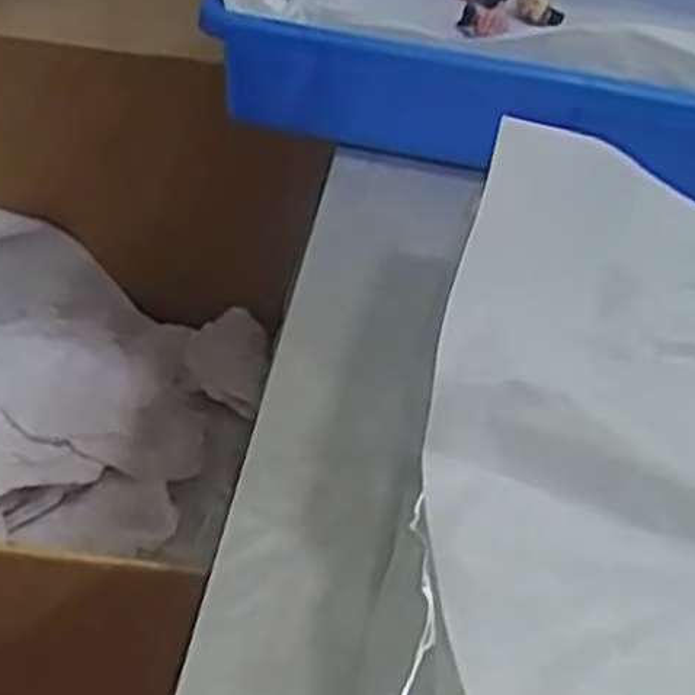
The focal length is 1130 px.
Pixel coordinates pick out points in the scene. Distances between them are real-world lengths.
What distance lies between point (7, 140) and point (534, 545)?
585 millimetres

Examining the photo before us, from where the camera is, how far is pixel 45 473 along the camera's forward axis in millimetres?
628

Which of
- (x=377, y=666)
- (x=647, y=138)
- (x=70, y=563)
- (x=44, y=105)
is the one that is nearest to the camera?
(x=377, y=666)

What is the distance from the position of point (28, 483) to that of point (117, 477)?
0.184 ft

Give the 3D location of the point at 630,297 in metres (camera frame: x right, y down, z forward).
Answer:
(0.101, -0.018, 0.403)

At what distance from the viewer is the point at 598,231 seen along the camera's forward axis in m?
0.420

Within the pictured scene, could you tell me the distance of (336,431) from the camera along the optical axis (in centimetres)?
41.6

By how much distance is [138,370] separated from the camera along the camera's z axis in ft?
2.358

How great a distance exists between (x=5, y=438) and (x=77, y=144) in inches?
8.99

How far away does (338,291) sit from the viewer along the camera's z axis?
0.476 metres

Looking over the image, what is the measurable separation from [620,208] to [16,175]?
1.660ft

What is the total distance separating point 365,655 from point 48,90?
0.520 m

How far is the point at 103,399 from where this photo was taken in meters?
0.680

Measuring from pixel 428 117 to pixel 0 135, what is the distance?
1.184 ft

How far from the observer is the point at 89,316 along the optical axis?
776 mm

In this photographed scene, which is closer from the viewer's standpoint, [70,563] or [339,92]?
[70,563]

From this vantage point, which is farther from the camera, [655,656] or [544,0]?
[544,0]

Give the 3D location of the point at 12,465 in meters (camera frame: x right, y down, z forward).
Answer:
(-0.182, 0.065, 0.614)

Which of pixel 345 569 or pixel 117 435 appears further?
pixel 117 435

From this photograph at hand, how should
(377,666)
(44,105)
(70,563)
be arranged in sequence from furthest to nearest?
(44,105)
(70,563)
(377,666)

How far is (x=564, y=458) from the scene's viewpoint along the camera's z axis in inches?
13.17

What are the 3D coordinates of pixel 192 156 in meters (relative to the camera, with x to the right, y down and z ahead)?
(-0.097, -0.119, 0.715)

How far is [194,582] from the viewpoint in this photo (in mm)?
407
